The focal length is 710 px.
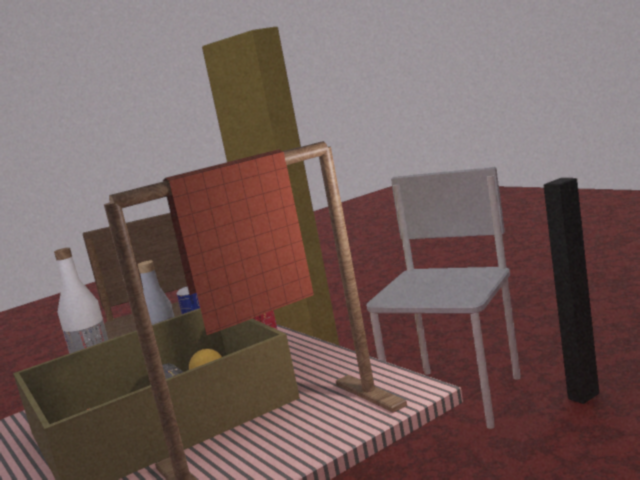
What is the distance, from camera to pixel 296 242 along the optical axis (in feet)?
3.481

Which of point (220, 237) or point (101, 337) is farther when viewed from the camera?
point (101, 337)

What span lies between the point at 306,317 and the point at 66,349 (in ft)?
7.263

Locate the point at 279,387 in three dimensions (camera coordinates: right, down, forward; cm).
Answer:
(-6.9, 25.0, 120.1)

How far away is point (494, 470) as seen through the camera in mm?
2238

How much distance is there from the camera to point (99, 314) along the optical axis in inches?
53.82

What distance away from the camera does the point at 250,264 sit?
102.3 cm

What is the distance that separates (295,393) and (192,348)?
0.302 m

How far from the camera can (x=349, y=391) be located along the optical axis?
1209 mm

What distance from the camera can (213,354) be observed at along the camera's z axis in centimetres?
127.7

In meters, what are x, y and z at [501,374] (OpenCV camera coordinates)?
(0.733, 0.543, 2.864)

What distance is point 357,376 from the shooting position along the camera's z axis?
1268 millimetres

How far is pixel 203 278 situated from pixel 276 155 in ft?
0.681

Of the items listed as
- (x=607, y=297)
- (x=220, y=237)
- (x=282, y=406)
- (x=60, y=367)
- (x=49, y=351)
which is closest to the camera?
(x=220, y=237)

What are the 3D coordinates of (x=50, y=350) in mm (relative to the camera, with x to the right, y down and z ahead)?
(-1620, 664, 4262)

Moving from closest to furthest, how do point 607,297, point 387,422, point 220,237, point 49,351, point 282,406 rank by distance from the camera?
point 220,237, point 387,422, point 282,406, point 607,297, point 49,351

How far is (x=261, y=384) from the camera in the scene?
3.878ft

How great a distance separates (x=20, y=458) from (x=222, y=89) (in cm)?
170.5

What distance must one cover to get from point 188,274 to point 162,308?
43.9 centimetres

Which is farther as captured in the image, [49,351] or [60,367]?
[49,351]

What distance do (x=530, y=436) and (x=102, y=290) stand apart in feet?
5.827

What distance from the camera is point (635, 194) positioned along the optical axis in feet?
17.279
